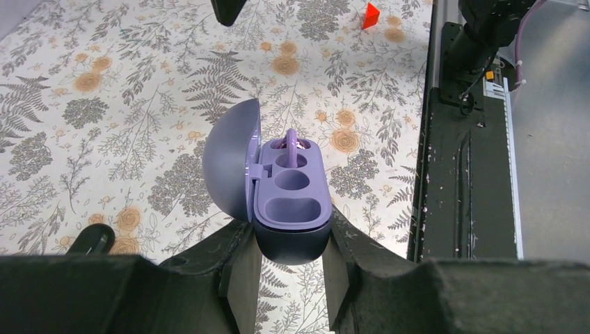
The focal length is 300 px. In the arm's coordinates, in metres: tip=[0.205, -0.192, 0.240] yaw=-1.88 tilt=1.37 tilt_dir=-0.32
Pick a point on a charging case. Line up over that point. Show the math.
Charging case: pixel (269, 193)
Where the gripper would land: (292, 207)
Gap right in the picture ≈ -0.009 m
Gap up in the picture ≈ -0.010 m (measured in the arm's xy plane; from this camera angle, the point appears above the landing spot)
Picture right, in the arm's axes = (cos(yaw), sin(yaw)) = (cos(-1.88), sin(-1.88)) = (-0.304, -0.953)
Picture up, in the arm's axes = (-sin(yaw), cos(yaw)) = (0.953, -0.304)
Move = gap right × picture right + gap up × picture up = -0.009 × (-0.304, -0.953) + (-0.010) × (0.953, -0.304) = (-0.007, 0.012) m
Goal = tip + move = (0.205, -0.192) + (-0.007, 0.012) = (0.198, -0.180) m
Length of the move = √((-0.007)² + 0.012²) = 0.014 m
Lined up to begin with (within 0.02 m)? 0.014 < 0.02, so yes
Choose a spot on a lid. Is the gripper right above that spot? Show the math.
Lid: pixel (234, 140)
Where the gripper would land: (292, 207)
Gap right in the picture ≈ -0.022 m
Gap up in the picture ≈ 0.007 m
Picture right, in the arm's axes = (cos(yaw), sin(yaw)) = (cos(-1.88), sin(-1.88)) = (-0.304, -0.953)
Picture up, in the arm's axes = (-sin(yaw), cos(yaw)) = (0.953, -0.304)
Move = gap right × picture right + gap up × picture up = -0.022 × (-0.304, -0.953) + 0.007 × (0.953, -0.304) = (0.013, 0.019) m
Goal = tip + move = (0.205, -0.192) + (0.013, 0.019) = (0.218, -0.173) m
Length of the move = √(0.013² + 0.019²) = 0.023 m
Lined up (within 0.02 m)? 0.023 ≥ 0.02, so no
